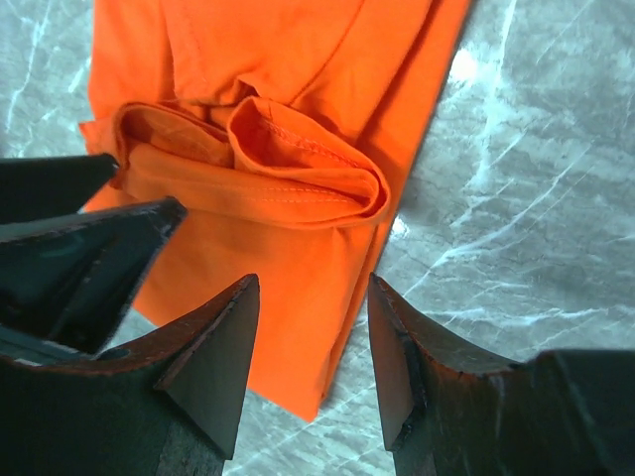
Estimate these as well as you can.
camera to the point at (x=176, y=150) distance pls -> approximately 9.3 inches
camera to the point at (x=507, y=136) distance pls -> approximately 6.5 inches
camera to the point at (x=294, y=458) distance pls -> approximately 11.5 inches
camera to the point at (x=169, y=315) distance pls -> approximately 10.6 inches
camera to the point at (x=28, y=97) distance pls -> approximately 12.0 inches
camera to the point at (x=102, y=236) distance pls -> approximately 6.5 inches
